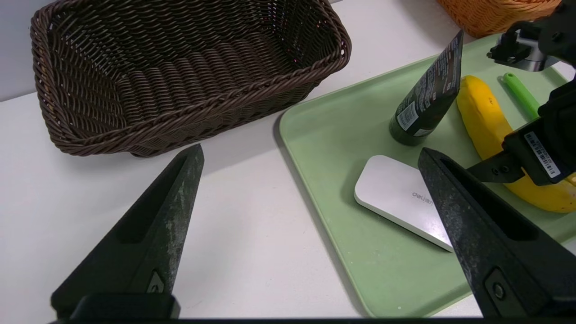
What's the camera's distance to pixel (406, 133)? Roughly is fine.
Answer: About 13 inches from the camera.
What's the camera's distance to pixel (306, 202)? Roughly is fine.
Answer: About 13 inches from the camera.
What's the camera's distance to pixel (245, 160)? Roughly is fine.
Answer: About 14 inches from the camera.
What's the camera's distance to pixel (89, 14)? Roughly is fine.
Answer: About 13 inches from the camera.
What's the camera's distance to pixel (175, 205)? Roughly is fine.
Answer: About 4 inches from the camera.
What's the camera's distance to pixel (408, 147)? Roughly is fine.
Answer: About 14 inches from the camera.
